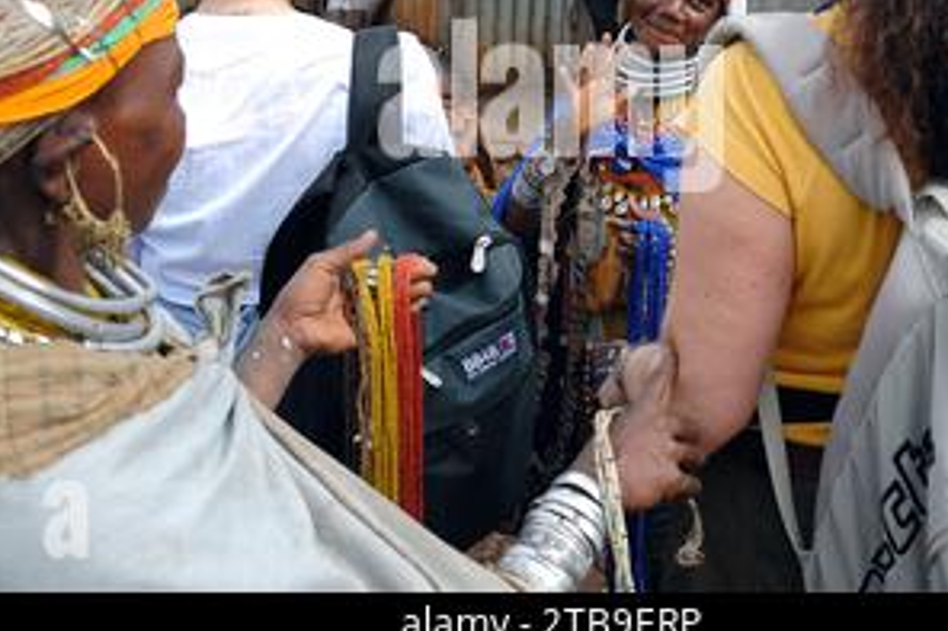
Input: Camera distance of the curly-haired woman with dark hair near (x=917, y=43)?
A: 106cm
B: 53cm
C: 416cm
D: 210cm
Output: A
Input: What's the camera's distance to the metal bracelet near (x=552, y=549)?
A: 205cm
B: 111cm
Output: B
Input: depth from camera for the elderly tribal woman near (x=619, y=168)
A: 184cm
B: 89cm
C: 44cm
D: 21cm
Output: A
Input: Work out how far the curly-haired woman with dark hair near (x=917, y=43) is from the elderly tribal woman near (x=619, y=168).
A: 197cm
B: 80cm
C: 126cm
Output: B
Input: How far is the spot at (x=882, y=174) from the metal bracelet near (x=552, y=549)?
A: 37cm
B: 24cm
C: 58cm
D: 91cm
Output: A
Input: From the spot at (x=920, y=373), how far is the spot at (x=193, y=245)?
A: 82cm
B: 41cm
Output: A
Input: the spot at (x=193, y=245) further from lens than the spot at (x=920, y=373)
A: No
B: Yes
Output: B
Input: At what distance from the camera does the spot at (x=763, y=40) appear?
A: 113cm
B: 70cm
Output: A
